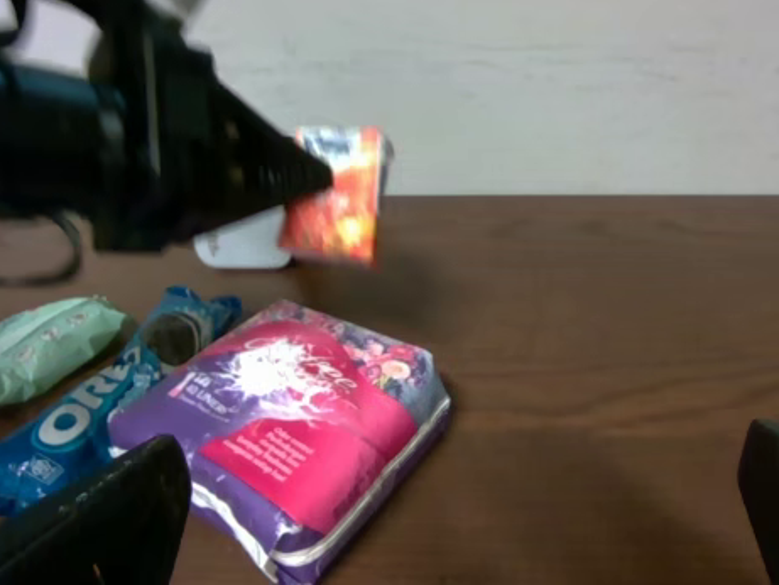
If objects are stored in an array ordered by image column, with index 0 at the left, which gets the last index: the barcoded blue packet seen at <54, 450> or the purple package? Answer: the purple package
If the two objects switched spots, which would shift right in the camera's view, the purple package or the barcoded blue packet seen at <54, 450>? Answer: the barcoded blue packet
